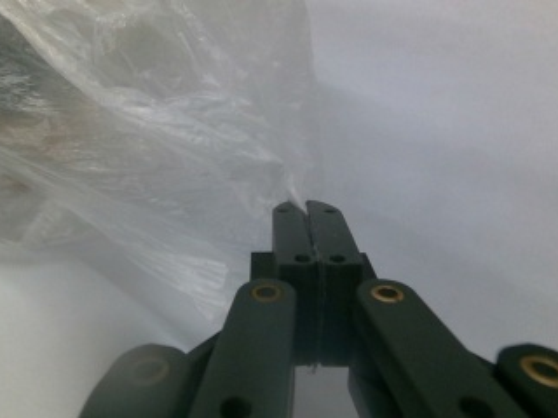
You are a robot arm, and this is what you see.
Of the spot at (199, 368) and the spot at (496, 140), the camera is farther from the spot at (496, 140).
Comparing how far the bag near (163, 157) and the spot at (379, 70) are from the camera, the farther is the spot at (379, 70).
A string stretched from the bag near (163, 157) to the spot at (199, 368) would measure 123 mm.
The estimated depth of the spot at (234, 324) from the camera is 62 mm.
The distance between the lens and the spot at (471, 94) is 182 mm.
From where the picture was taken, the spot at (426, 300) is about 132 mm away.
